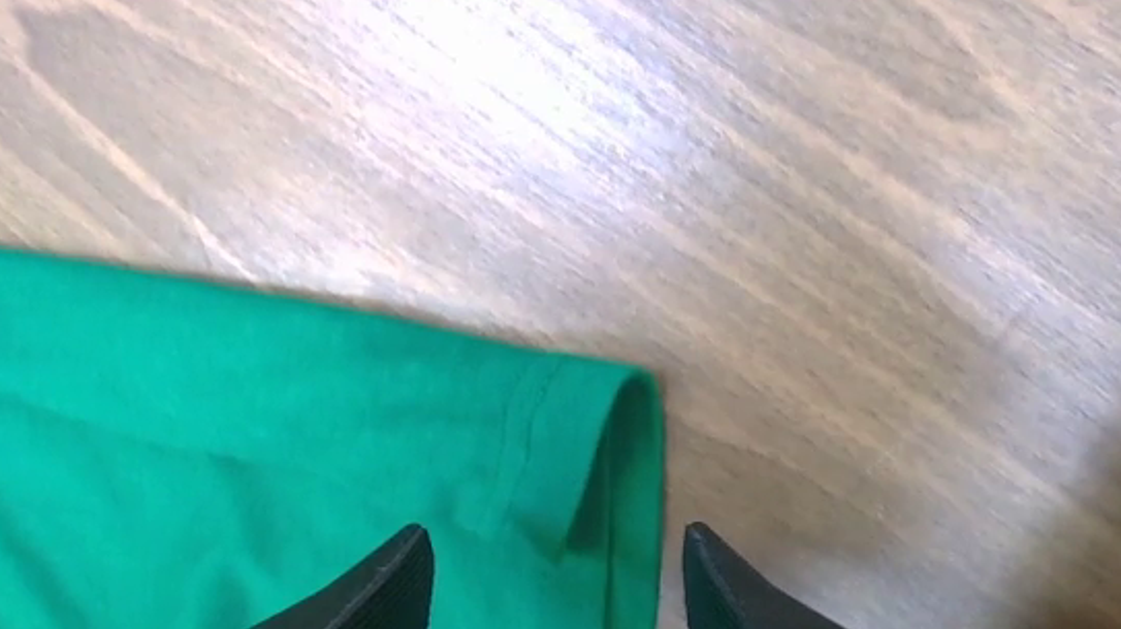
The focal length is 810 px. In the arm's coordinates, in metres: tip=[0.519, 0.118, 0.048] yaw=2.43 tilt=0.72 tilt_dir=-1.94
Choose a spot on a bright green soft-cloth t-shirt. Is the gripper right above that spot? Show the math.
Bright green soft-cloth t-shirt: pixel (159, 456)
Going straight down, the gripper lands at: (584, 511)
Error right in the picture ≈ -0.112 m
Error up in the picture ≈ 0.005 m
Picture right, in the arm's axes = (cos(yaw), sin(yaw)) = (cos(2.43), sin(2.43)) = (-0.757, 0.653)
Picture up, in the arm's axes = (-sin(yaw), cos(yaw)) = (-0.653, -0.757)
Move = error right × picture right + error up × picture up = -0.112 × (-0.757, 0.653) + 0.005 × (-0.653, -0.757) = (0.082, -0.077) m
Target = tip + move = (0.519, 0.118) + (0.082, -0.077) = (0.601, 0.041) m
Distance to move = √(0.082² + (-0.077)²) = 0.112 m
Lined up (within 0.02 m)? 0.112 ≥ 0.02, so no
